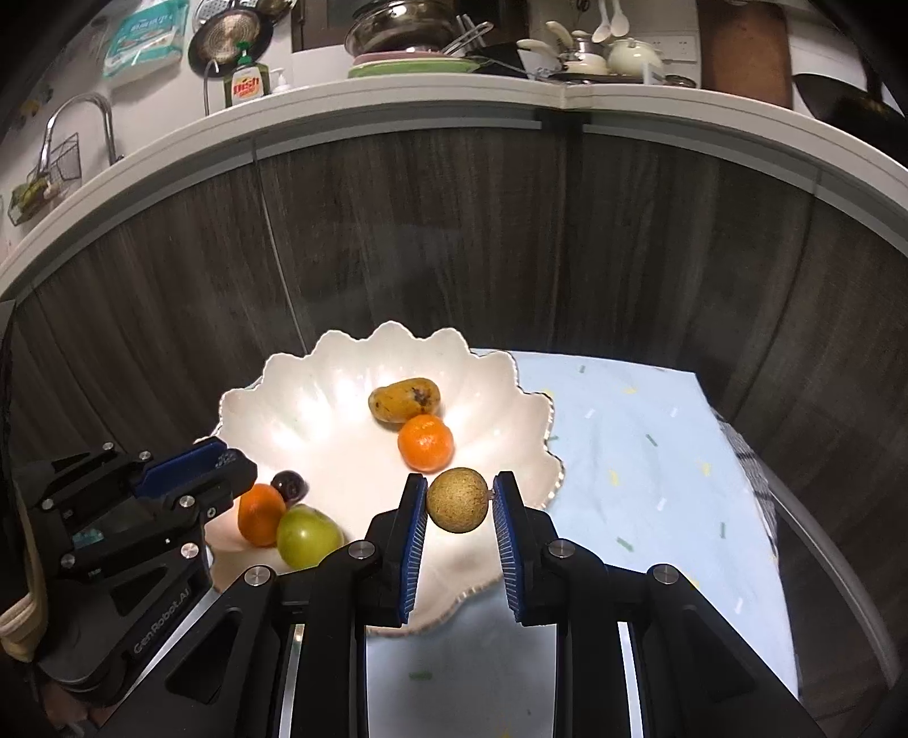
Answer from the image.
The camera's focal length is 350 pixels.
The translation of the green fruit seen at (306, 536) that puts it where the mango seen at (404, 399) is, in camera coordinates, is 52 millimetres right, 86 millimetres up and 90 millimetres forward.
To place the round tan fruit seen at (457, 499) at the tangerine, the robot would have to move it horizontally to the left in the image.
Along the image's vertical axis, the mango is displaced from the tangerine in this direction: up.
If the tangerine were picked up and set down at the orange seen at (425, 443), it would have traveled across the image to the right.
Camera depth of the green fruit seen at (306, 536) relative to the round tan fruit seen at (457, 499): farther.
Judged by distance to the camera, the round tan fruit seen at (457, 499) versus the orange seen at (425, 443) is closer.
